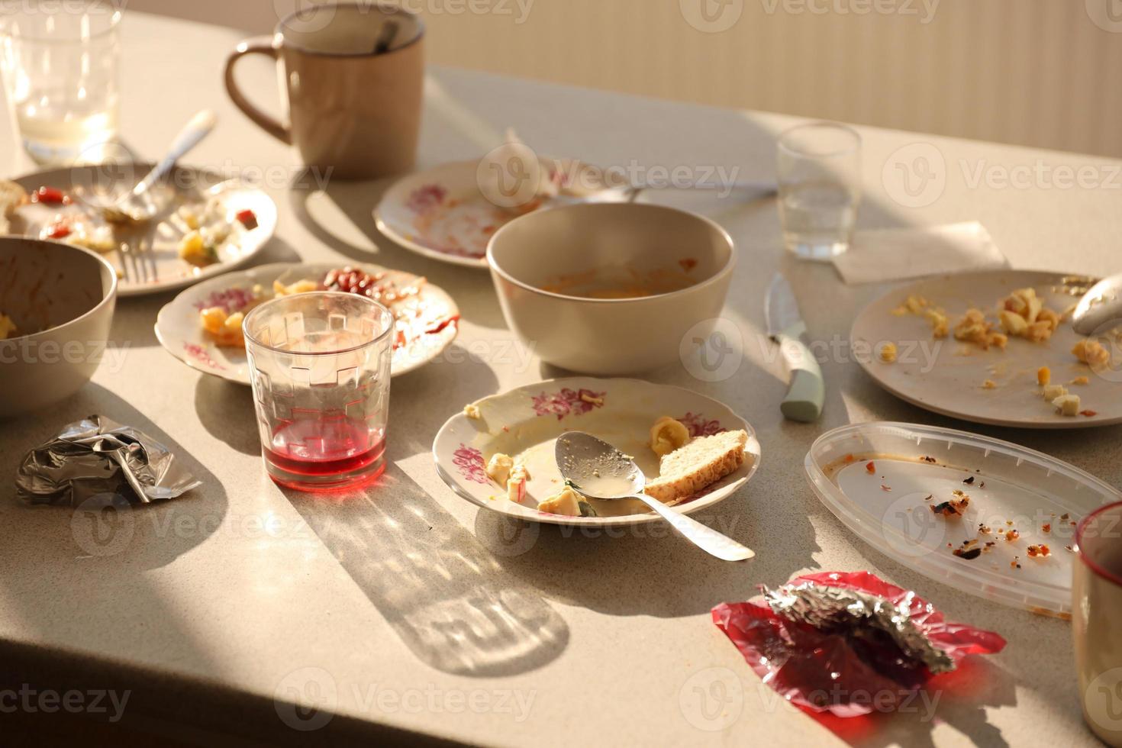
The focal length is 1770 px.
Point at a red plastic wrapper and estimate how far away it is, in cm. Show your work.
Location: (849, 644)
Opposite edges: (717, 626), (1002, 648)
Size in pixels = √((1002 - 717)² + (648 - 626)²) = 286 px
Real size ≈ 13.1 cm
Depth = focal length × real size / size in pixels = 1770 × 13.1 / 286 = 81.1 cm
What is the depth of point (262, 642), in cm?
83.7
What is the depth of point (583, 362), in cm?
101.1
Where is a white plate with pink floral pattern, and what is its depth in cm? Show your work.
Location: (585, 413)
Opposite edges: (432, 449), (753, 433)
Size in pixels = √((753 - 432)² + (449 - 433)²) = 321 px
Real size ≈ 17.5 cm
Depth = focal length × real size / size in pixels = 1770 × 17.5 / 321 = 96.5 cm
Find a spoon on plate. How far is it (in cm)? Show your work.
Location: (628, 482)
Opposite edges: (556, 442), (747, 559)
Size in pixels = √((747 - 556)² + (559 - 442)²) = 224 px
Real size ≈ 11.5 cm
Depth = focal length × real size / size in pixels = 1770 × 11.5 / 224 = 90.9 cm
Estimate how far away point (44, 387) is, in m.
0.968
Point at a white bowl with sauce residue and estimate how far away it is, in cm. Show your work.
Location: (610, 284)
Opposite edges: (496, 288), (732, 277)
Size in pixels = √((732 - 496)² + (288 - 277)²) = 236 px
Real size ≈ 14.3 cm
Depth = focal length × real size / size in pixels = 1770 × 14.3 / 236 = 107.2 cm
